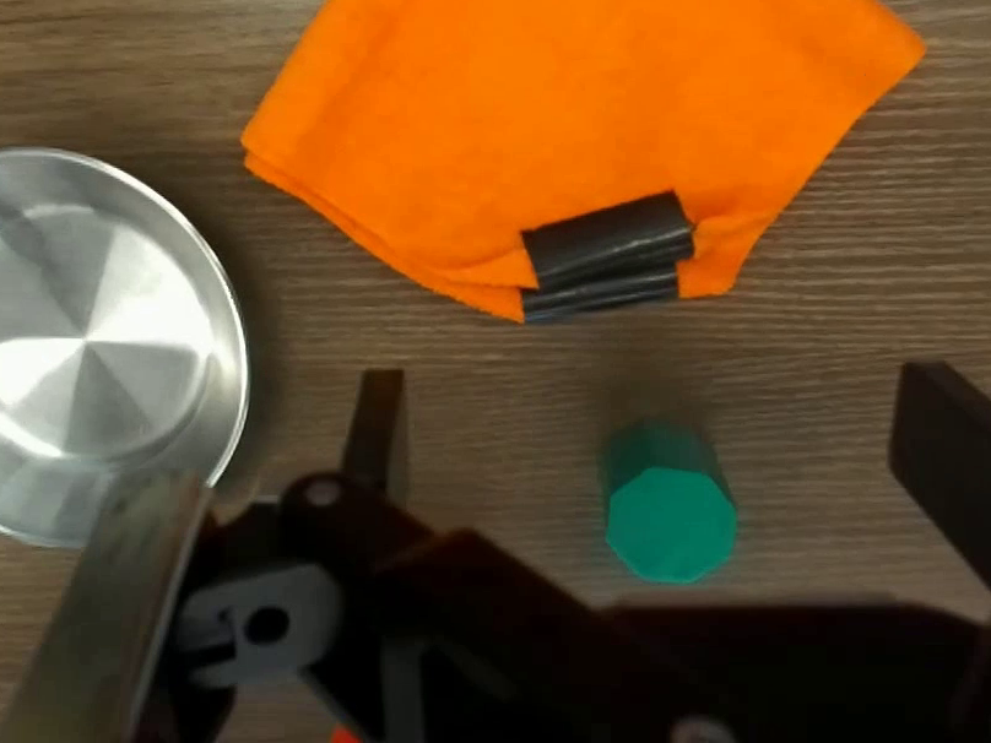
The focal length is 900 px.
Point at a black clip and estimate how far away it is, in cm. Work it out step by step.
Position in the image: (610, 254)
Edges: (533, 269), (692, 242)
Apparent span = sqrt((692 - 533)^2 + (269 - 242)^2) = 161 px
Physical span: about 5.0 cm
Depth = focal length * physical span / apparent span = 900 * 5.0 / 161 = 28.0 cm
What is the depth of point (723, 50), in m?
0.276
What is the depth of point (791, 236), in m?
0.298
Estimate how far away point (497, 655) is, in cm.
8.0
